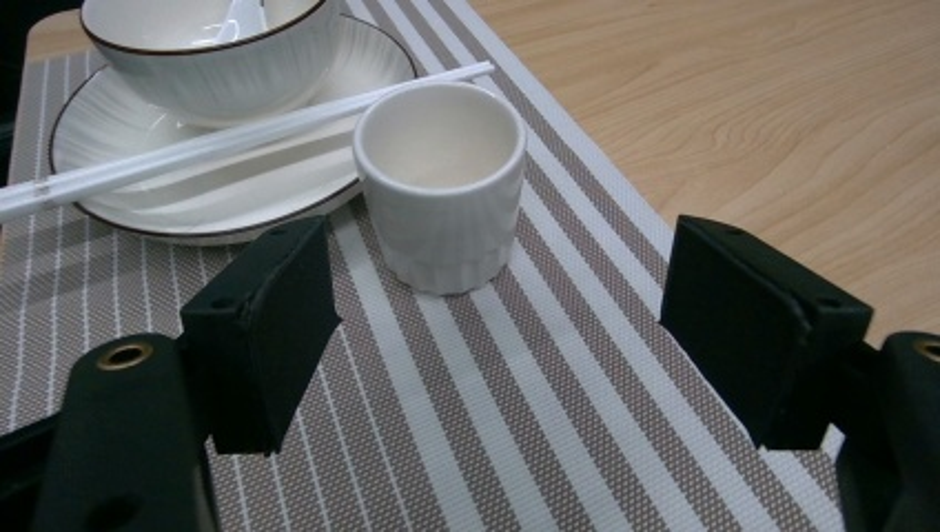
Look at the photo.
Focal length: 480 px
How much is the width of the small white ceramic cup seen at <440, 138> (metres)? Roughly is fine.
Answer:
0.06 m
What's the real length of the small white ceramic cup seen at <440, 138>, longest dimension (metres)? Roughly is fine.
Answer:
0.09 m
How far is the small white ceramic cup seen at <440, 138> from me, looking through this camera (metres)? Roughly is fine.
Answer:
0.21 m
